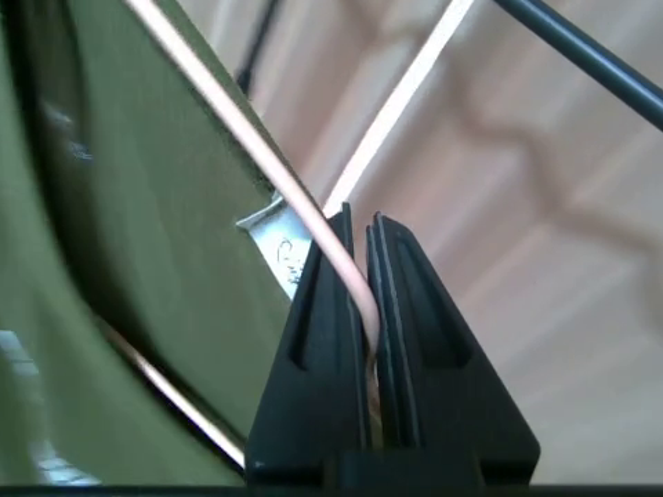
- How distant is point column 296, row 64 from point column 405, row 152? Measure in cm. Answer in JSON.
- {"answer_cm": 22.4}
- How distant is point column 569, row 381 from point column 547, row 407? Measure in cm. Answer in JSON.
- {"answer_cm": 7.8}
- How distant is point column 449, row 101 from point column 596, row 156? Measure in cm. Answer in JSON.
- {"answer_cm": 19.4}
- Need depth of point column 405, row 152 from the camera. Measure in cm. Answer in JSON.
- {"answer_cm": 67.0}
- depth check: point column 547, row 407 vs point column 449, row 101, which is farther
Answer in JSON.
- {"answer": "point column 547, row 407"}
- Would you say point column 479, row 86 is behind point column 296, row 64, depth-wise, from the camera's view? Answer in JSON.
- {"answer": false}
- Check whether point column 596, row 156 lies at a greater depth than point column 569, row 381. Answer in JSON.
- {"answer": false}
